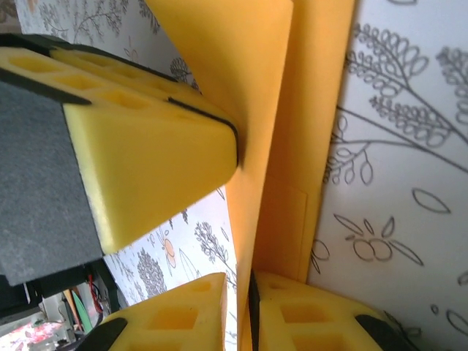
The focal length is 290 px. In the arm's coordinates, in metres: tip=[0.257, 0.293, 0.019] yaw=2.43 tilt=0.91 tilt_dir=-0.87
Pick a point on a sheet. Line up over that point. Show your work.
Sheet: at (267, 110)
Going straight down, the gripper lands at: (239, 284)
Offset right in the image ≈ 0.011 m
Offset up in the image ≈ 0.057 m
Image right, in the arm's axes = (cos(yaw), sin(yaw)) = (cos(2.43), sin(2.43)) = (-0.757, 0.653)
Image up, in the arm's axes = (-sin(yaw), cos(yaw)) = (-0.653, -0.757)
Move = offset right · image right + offset up · image up = 0.011 · (-0.757, 0.653) + 0.057 · (-0.653, -0.757) = (-0.046, -0.036) m
Target = tip + move = (0.257, 0.293) + (-0.046, -0.036) = (0.211, 0.257) m
Length of the move = √((-0.046)² + (-0.036)²) = 0.058 m
Lined up before the move (within 0.02 m)? 0.058 ≥ 0.02, so no
